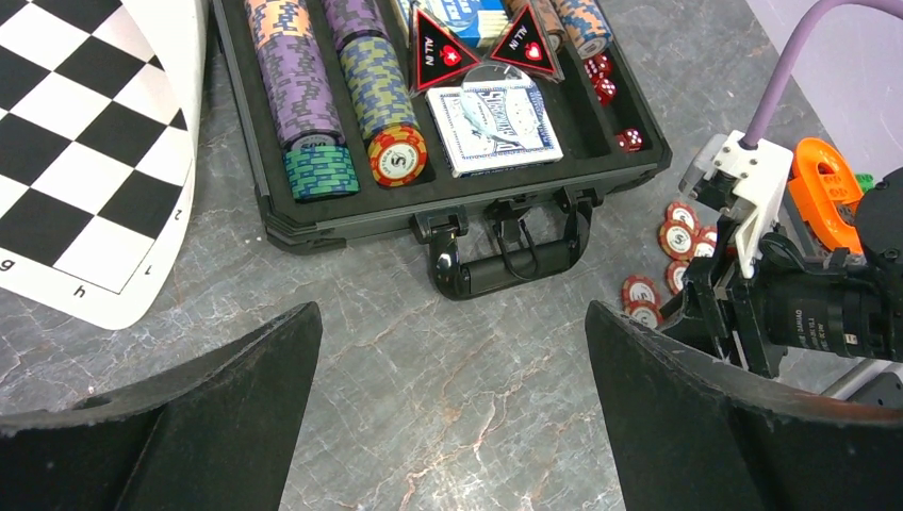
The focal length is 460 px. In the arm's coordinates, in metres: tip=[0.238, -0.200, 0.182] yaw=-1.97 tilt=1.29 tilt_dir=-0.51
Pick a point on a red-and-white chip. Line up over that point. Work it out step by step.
Red-and-white chip: at (675, 234)
Spot straight below the gripper: (364, 381)
Gap right in the image ≈ 0.281 m
Gap up in the image ≈ 0.142 m
Image right, in the arm's axes = (cos(yaw), sin(yaw)) = (cos(-1.97), sin(-1.97)) = (-0.389, -0.921)
Image up, in the arm's axes = (-sin(yaw), cos(yaw)) = (0.921, -0.389)
Move = gap right × image right + gap up × image up = 0.281 × (-0.389, -0.921) + 0.142 × (0.921, -0.389) = (0.021, -0.314) m
Goal = tip + move = (0.238, -0.200) + (0.021, -0.314) = (0.259, -0.514) m
Distance to move = √(0.021² + (-0.314)²) = 0.315 m
Lined up already (within 0.02 m)? 0.315 ≥ 0.02, so no
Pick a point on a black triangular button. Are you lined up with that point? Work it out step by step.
Black triangular button: at (446, 59)
Spot straight below the gripper: (364, 381)
Gap right in the image ≈ 0.031 m
Gap up in the image ≈ 0.214 m
Image right, in the arm's axes = (cos(yaw), sin(yaw)) = (cos(-1.97), sin(-1.97)) = (-0.389, -0.921)
Image up, in the arm's axes = (-sin(yaw), cos(yaw)) = (0.921, -0.389)
Move = gap right × image right + gap up × image up = 0.031 × (-0.389, -0.921) + 0.214 × (0.921, -0.389) = (0.185, -0.112) m
Goal = tip + move = (0.238, -0.200) + (0.185, -0.112) = (0.423, -0.312) m
Distance to move = √(0.185² + (-0.112)²) = 0.216 m
Lined up (within 0.02 m)? 0.216 ≥ 0.02, so no
